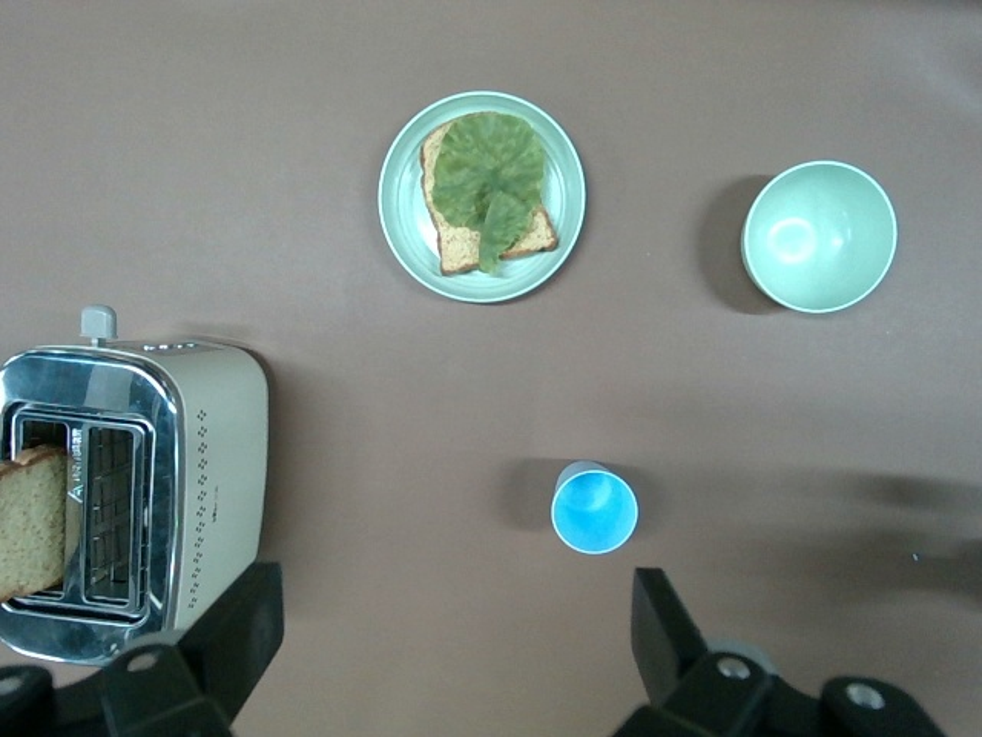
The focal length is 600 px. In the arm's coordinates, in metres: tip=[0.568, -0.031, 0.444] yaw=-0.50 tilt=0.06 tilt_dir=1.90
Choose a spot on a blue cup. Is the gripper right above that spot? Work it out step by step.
Blue cup: at (594, 507)
Spot straight below the gripper: (504, 413)
Error right in the picture ≈ 0.088 m
Error up in the picture ≈ -0.091 m
Picture right, in the arm's axes = (cos(yaw), sin(yaw)) = (cos(-0.50), sin(-0.50)) = (0.878, -0.479)
Picture up, in the arm's axes = (-sin(yaw), cos(yaw)) = (0.479, 0.878)
Move = error right × picture right + error up × picture up = 0.088 × (0.878, -0.479) + (-0.091) × (0.479, 0.878) = (0.034, -0.122) m
New position = tip + move = (0.568, -0.031) + (0.034, -0.122) = (0.602, -0.153) m
Distance to move = √(0.034² + (-0.122)²) = 0.127 m
Lined up (within 0.02 m)? 0.127 ≥ 0.02, so no
